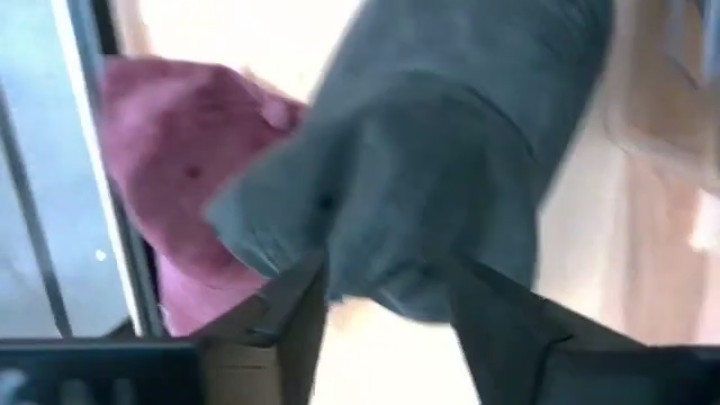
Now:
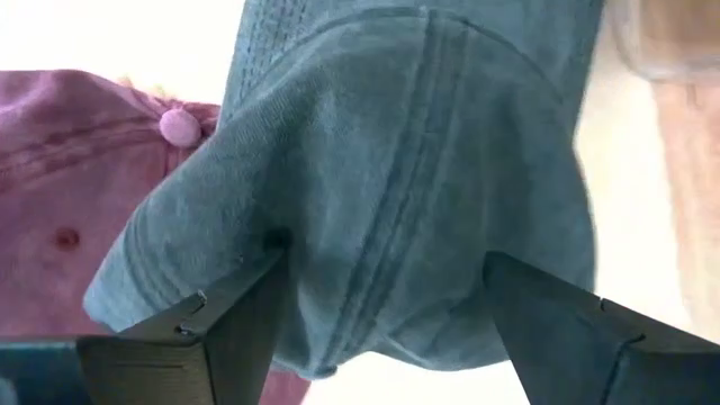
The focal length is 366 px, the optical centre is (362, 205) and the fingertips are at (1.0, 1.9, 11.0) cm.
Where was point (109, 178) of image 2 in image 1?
[227, 138]
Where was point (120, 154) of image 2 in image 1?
[237, 125]
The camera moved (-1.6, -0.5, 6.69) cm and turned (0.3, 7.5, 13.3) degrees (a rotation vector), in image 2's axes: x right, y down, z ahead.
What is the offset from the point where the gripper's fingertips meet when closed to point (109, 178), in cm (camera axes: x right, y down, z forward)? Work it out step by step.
Same point in image 1: (227, 138)
Lens distortion: small
Without the rotation = (227, 138) rotated by (-0.3, -7.5, -13.3) degrees = (157, 176)
Parallax in x = 157 - 109 = 48 px
Pixels from centre = 157 - 362 = -205 px
Depth = (focal length · move right - pixels from centre · move ahead) / parallax = (366 · (-1.6) - (-205) · 6.69) / 48 = (-585.6 - (-1371.45)) / 48 = 785.85 / 48 = 16.4 cm
Right of the camera = (x - centre x) · depth / focal length = (109 - 362) · 16.4 / 366 = -11.3 cm
Down from the camera = (y - centre y) · depth / focal length = (178 - 205) · 16.4 / 366 = -1.2 cm
From the fingertips = (right, down, depth) - fingertips = (-11.3, -1.2, 16.4) - (1.0, 1.9, 11.0) = (-12.3, -3.1, 5.4) cm
Would the fingertips close on that exact spot? no
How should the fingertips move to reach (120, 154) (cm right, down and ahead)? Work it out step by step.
Same point in image 1: (237, 125)
Lens distortion: small
Without the rotation = (237, 125) rotated by (-0.3, -7.5, -13.3) degrees = (165, 161)
Parallax in x = 165 - 120 = 45 px
Pixels from centre = 165 - 362 = -197 px
Depth = (focal length · move right - pixels from centre · move ahead) / parallax = (366 · (-1.6) - (-197) · 6.69) / 45 = (-585.6 - (-1317.93)) / 45 = 732.33 / 45 = 16.3 cm
Right of the camera = (x - centre x) · depth / focal length = (120 - 362) · 16.3 / 366 = -10.8 cm
Down from the camera = (y - centre y) · depth / focal length = (154 - 205) · 16.3 / 366 = -2.3 cm
From the fingertips = (right, down, depth) - fingertips = (-10.8, -2.3, 16.3) - (1.0, 1.9, 11.0) = (-11.8, -4.2, 5.3) cm
Would the fingertips close on that exact spot? no
